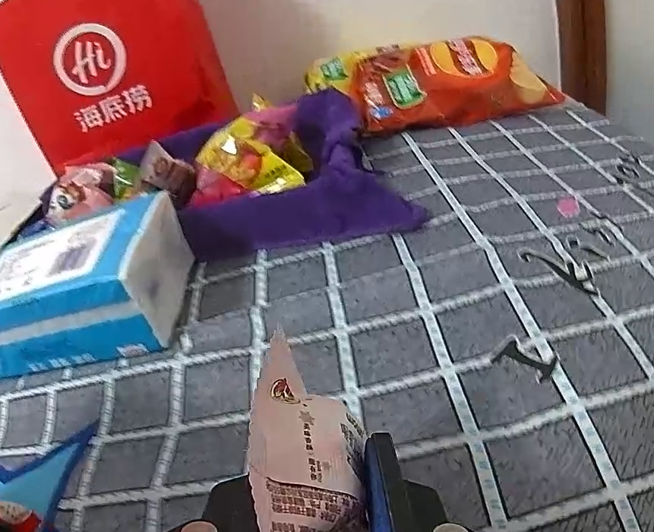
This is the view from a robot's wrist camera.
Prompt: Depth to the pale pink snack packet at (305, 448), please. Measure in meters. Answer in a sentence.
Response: The camera is separated from the pale pink snack packet at (305, 448) by 0.088 metres.

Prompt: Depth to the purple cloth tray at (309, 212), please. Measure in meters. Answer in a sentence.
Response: The camera is separated from the purple cloth tray at (309, 212) by 0.289 metres.

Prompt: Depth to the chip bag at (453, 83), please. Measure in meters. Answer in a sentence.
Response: The camera is separated from the chip bag at (453, 83) by 0.397 metres.

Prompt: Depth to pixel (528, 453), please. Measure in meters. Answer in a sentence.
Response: The camera is separated from pixel (528, 453) by 0.146 metres.

